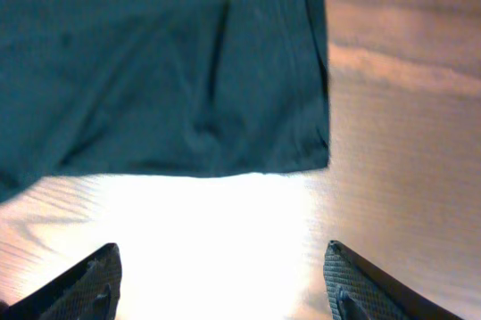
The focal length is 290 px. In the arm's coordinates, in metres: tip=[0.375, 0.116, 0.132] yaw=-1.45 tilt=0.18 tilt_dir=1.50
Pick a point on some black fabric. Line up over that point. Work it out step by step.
Black fabric: pixel (156, 87)
Spot straight below the gripper: (254, 135)
Offset right in the image ≈ -0.078 m
Offset up in the image ≈ 0.034 m
Image right, in the arm's axes = (cos(yaw), sin(yaw)) = (cos(-1.45), sin(-1.45)) = (0.121, -0.993)
Image up, in the arm's axes = (-sin(yaw), cos(yaw)) = (0.993, 0.121)
Move = offset right × image right + offset up × image up = -0.078 × (0.121, -0.993) + 0.034 × (0.993, 0.121) = (0.024, 0.082) m
Goal = tip + move = (0.375, 0.116) + (0.024, 0.082) = (0.399, 0.198) m
Length of the move = √(0.024² + 0.082²) = 0.085 m
Lined up to begin with (within 0.02 m)? 0.085 ≥ 0.02, so no
